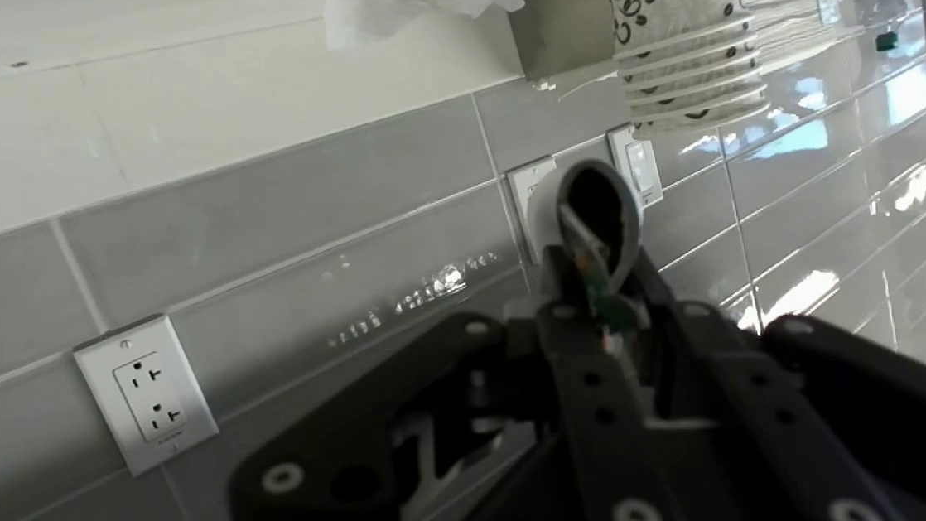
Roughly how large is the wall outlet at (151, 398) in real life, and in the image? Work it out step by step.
Actual span ≈ 11.6 cm
Edge pixels: (117, 330), (178, 453)
Span in pixels = √((178 − 117)² + (453 − 330)²) = 137 px
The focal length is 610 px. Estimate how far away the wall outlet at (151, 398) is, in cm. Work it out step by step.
Distance = focal length × actual span / span in pixels = 610 × 11.6 / 137 = 51.6 cm
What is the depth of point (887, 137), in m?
1.17
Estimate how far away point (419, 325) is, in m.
0.64
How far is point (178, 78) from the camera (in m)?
0.50
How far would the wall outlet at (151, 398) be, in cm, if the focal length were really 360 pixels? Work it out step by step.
Distance = focal length × actual span / span in pixels = 360 × 11.6 / 137 = 30.5 cm
